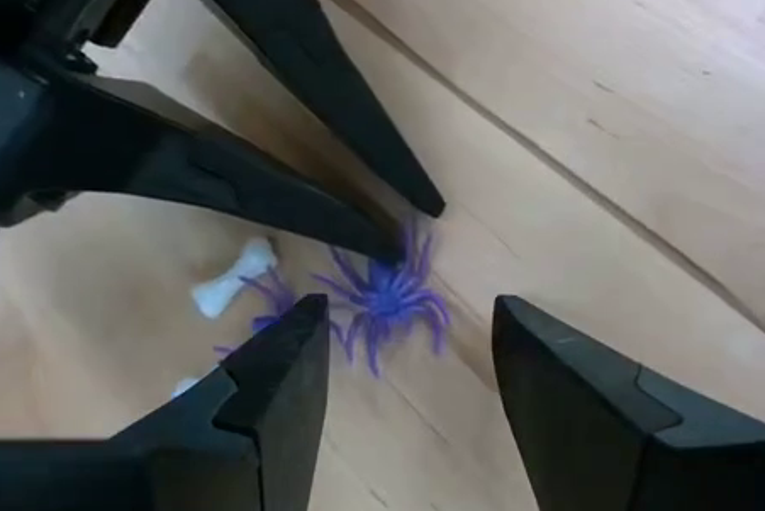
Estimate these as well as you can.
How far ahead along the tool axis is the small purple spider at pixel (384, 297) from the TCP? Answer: 19 mm
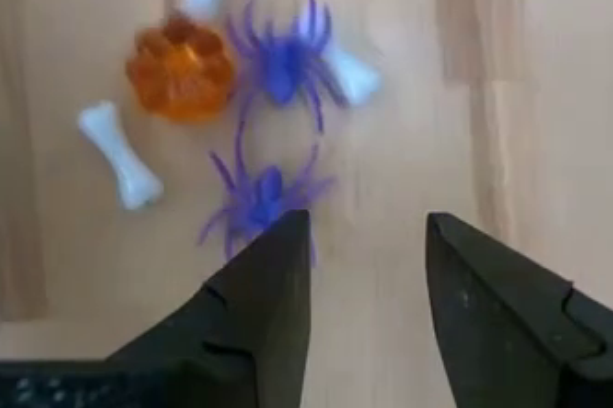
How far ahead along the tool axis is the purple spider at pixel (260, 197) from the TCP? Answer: 31 mm
